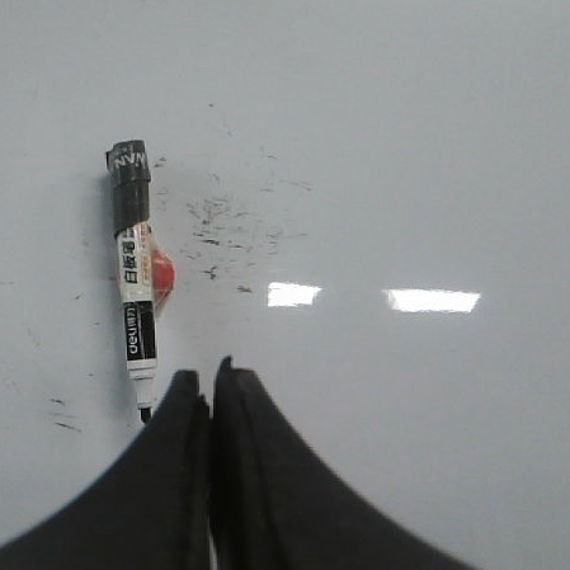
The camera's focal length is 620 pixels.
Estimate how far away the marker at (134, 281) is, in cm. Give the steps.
Physical span: about 1.6 cm
Opposite edges: (120, 283), (152, 279)
Apparent span = sqrt((152 - 120)^2 + (283 - 279)^2) = 32 px
Distance = focal length * physical span / apparent span = 620 * 1.6 / 32 = 31.0 cm
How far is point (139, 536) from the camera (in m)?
0.064
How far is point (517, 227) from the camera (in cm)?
32.4
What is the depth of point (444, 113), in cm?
33.2
